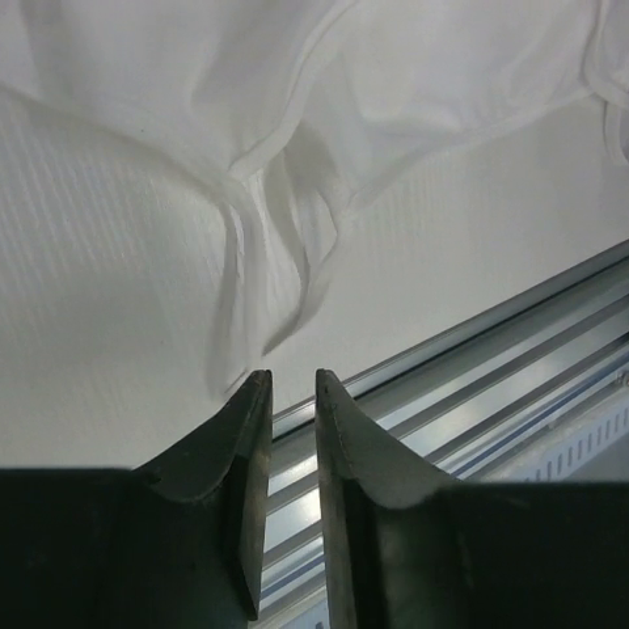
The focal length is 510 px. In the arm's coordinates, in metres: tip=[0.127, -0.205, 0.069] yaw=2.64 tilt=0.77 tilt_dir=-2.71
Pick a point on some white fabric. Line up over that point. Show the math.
White fabric: pixel (388, 84)
Where the gripper would land: (215, 328)
Gap right in the image ~ 0.076 m
Gap up in the image ~ 0.092 m
Image right, in the arm's axes = (cos(yaw), sin(yaw)) = (cos(2.64), sin(2.64)) = (-0.877, 0.481)
Image up, in the arm's axes = (-sin(yaw), cos(yaw)) = (-0.481, -0.877)
Move = gap right * image right + gap up * image up = 0.076 * (-0.877, 0.481) + 0.092 * (-0.481, -0.877) = (-0.111, -0.044) m
Target = tip + move = (0.127, -0.205) + (-0.111, -0.044) = (0.016, -0.249) m
Length of the move = sqrt((-0.111)**2 + (-0.044)**2) = 0.119 m
Already lined up (within 0.02 m)? 0.119 >= 0.02, so no
